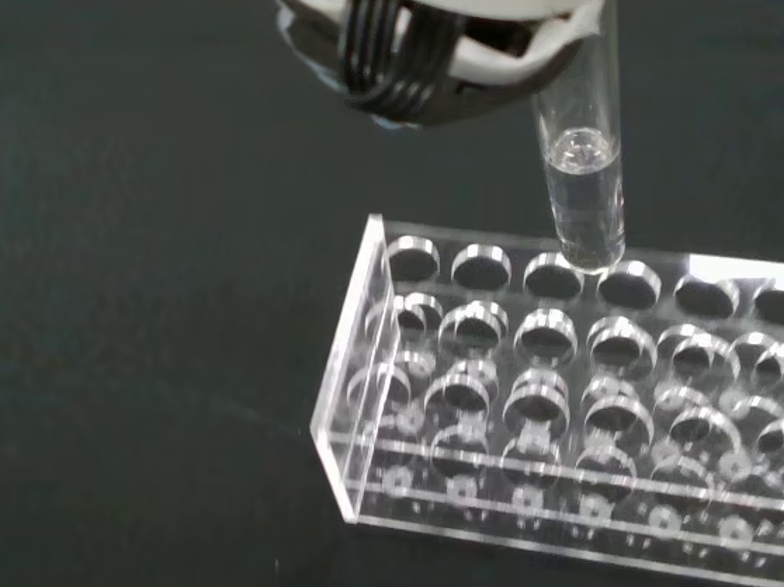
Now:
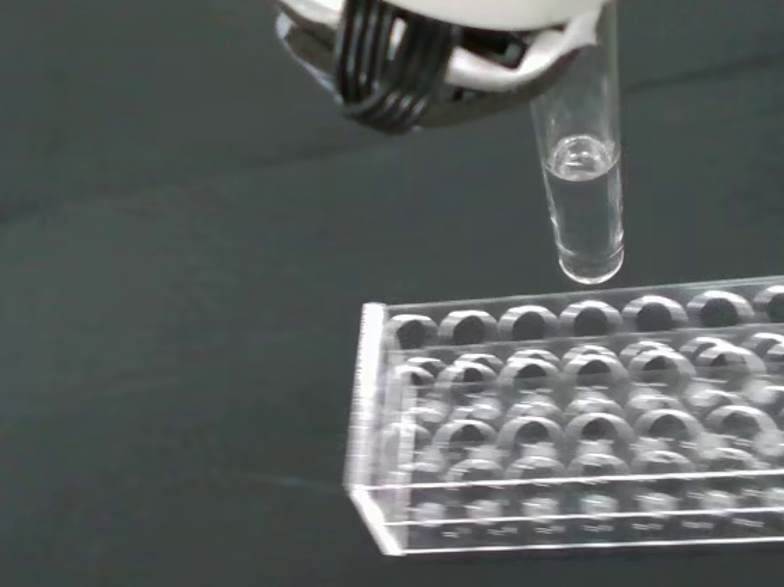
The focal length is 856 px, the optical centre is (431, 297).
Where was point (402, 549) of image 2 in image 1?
[359, 515]
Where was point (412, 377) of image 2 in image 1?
[403, 315]
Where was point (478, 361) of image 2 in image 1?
[485, 312]
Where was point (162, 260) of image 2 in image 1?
[141, 137]
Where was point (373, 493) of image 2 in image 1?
[336, 444]
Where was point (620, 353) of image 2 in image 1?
[651, 331]
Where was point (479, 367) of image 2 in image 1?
[486, 319]
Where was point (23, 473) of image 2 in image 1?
out of view
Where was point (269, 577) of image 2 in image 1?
[198, 520]
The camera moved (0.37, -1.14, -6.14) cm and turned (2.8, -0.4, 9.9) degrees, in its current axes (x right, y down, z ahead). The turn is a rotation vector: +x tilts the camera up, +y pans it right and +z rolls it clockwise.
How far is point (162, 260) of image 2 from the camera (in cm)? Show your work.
Same point in image 1: (141, 137)
Lens distortion: small
Without the rotation = (141, 137) rotated by (-2.8, 0.4, -9.9) degrees = (130, 231)
Disparity in x = 130 - 162 = -32 px
Pixels from centre = 130 - 431 = -301 px
Depth = (focal length · move right - pixels from centre · move ahead) / disparity = (856 · 0.37 - (-301) · (-6.14)) / (-32) = (316.72 - 1848.14) / (-32) = -1531.42 / (-32) = 47.9 cm
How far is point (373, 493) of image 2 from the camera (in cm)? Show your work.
Same point in image 1: (336, 444)
Lens distortion: small
Without the rotation = (336, 444) rotated by (-2.8, 0.4, -9.9) degrees = (372, 501)
Disparity in y = 501 - 493 = 8 px, too small to triangulate
Estimated depth ≈ 34.2 cm
